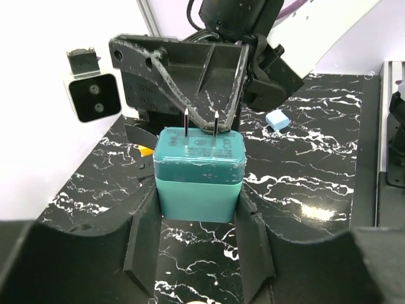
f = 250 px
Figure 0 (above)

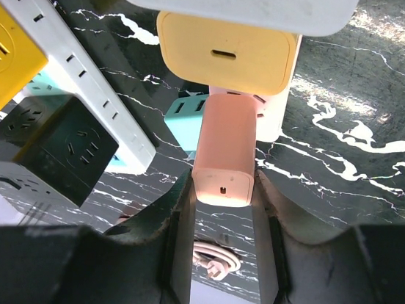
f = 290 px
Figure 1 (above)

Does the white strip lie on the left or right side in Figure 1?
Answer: left
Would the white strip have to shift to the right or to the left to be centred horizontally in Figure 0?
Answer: left
